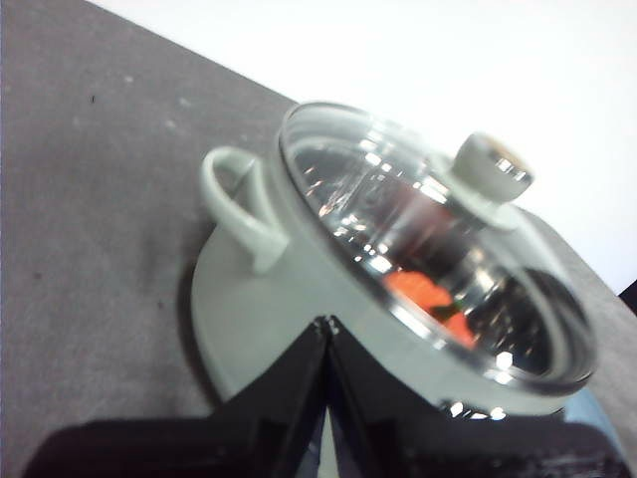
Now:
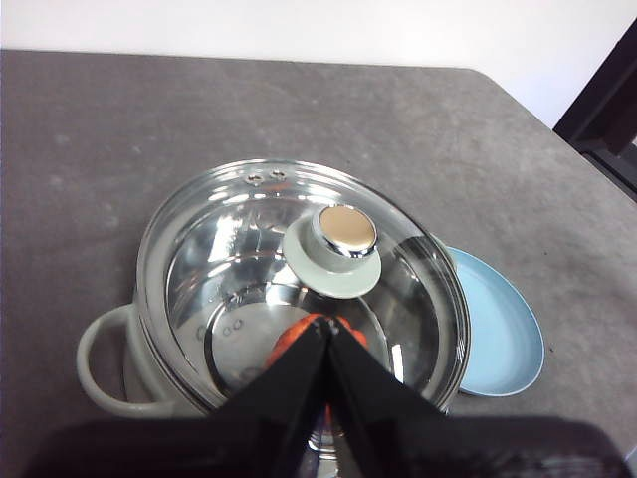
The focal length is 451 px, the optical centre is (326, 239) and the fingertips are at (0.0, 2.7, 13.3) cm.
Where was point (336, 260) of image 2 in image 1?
[492, 174]
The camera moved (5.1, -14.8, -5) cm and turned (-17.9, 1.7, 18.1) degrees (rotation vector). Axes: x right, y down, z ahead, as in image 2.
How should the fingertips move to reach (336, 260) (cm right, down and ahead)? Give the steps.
Match in image 1: (492, 174)
Lens distortion: small
Corrected for the turn = (492, 174) rotated by (17.9, -1.7, -18.1) degrees = (441, -33)
Parallax in y = -33 - 260 = -293 px
Pixels from centre = -33 - 239 = -272 px
Depth = (focal length * move down - pixels from centre * move ahead) / parallax = (451 * (-14.8) - (-272) * (-5)) / (-293) = (-6674.8 - 1360) / (-293) = -8034.8 / (-293) = 27.4 cm
Right of the camera = (x - centre x) * depth / focal length = (336 - 326) * 27.4 / 451 = 0.6 cm
Down from the camera = (y - centre y) * depth / focal length = (260 - 239) * 27.4 / 451 = 1.3 cm
Offset = (right, down, depth) - fingertips = (0.6, 1.3, 27.4) - (0.0, 2.7, 13.3) = (0.6, -1.4, 14.1) cm
Would closing now pinch that exact spot? no
